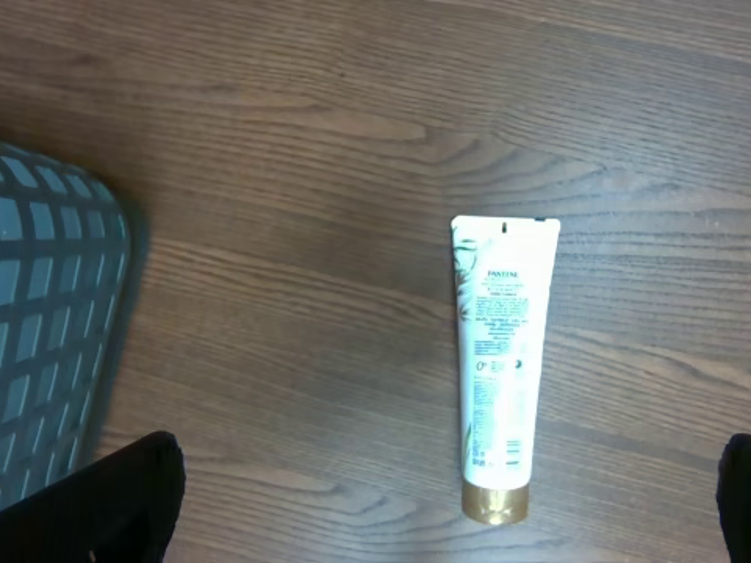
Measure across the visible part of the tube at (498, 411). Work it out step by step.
Actual size: about 21.7 cm
Endpoints: (494, 524), (506, 218)
Size in the image = sqrt((506 - 494)^2 + (524 - 218)^2) = 306 px
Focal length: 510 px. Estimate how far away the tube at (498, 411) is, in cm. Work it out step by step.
Depth = focal length * actual size / size in the image = 510 * 21.7 / 306 = 36.2 cm
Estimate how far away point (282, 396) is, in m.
0.402
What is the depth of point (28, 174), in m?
0.284
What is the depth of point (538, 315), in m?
0.364
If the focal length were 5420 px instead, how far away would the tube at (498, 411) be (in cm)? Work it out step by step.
Depth = focal length * actual size / size in the image = 5420 * 21.7 / 306 = 384.4 cm
